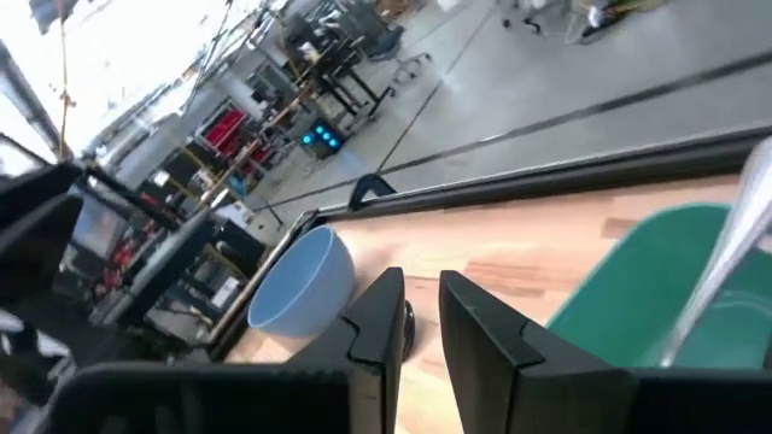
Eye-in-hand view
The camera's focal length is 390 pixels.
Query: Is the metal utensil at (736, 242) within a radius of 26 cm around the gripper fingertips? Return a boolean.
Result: True
